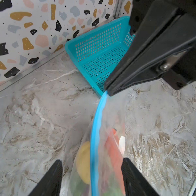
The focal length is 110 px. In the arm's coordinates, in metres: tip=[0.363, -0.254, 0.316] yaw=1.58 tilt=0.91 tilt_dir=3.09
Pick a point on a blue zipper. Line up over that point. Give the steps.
Blue zipper: at (96, 122)
Where the gripper would land: (90, 167)
Error right in the image ≈ 0.005 m
Error up in the image ≈ 0.036 m
Image right, in the arm's axes = (cos(yaw), sin(yaw)) = (cos(1.58), sin(1.58)) = (-0.009, 1.000)
Image up, in the arm's axes = (-sin(yaw), cos(yaw)) = (-1.000, -0.009)
Move = error right × image right + error up × image up = 0.005 × (-0.009, 1.000) + 0.036 × (-1.000, -0.009) = (-0.036, 0.005) m
New position = tip + move = (0.363, -0.254) + (-0.036, 0.005) = (0.327, -0.249) m
Length of the move = √((-0.036)² + 0.005²) = 0.036 m
Lined up already (within 0.02 m)? 0.036 ≥ 0.02, so no
